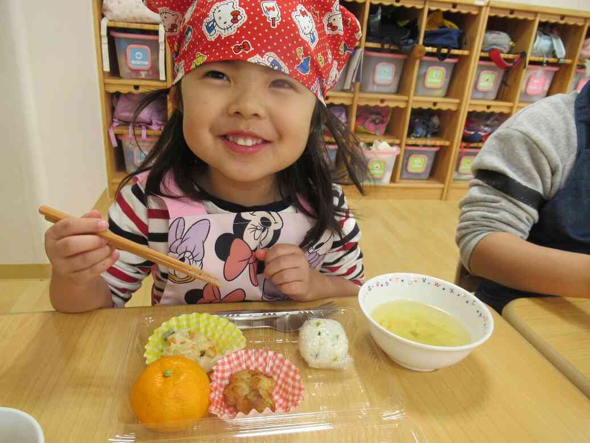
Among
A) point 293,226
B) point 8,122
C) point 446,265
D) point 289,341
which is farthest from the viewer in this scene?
point 446,265

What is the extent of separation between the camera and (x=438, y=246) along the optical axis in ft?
8.16

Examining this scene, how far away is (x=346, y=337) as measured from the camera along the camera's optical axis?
621 mm

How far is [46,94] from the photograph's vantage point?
1.77 metres

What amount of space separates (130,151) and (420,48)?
6.83 ft

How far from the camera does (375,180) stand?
10.4 ft

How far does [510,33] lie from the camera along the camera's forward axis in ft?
10.3

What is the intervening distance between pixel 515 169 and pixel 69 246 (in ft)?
2.90

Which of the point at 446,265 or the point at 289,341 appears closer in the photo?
the point at 289,341

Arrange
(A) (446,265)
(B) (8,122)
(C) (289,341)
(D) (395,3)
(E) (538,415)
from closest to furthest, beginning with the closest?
(E) (538,415) → (C) (289,341) → (B) (8,122) → (A) (446,265) → (D) (395,3)

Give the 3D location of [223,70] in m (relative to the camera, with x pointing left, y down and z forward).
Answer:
(0.12, -0.25, 0.68)

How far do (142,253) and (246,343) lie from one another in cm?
21

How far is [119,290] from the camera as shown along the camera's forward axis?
0.83m

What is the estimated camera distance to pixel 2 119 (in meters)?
1.60

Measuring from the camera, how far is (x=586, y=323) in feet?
2.30

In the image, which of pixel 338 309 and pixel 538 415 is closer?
pixel 538 415

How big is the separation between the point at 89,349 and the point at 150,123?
2.35 meters

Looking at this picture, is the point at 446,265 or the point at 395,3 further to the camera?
the point at 395,3

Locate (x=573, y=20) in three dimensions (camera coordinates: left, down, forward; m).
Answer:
(-2.01, -1.45, 2.96)

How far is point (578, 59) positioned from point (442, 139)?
1.13m

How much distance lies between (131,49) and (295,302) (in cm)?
233

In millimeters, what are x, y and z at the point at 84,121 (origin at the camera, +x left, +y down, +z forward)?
(1198, -568, 2336)

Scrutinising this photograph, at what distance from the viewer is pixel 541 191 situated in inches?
35.9
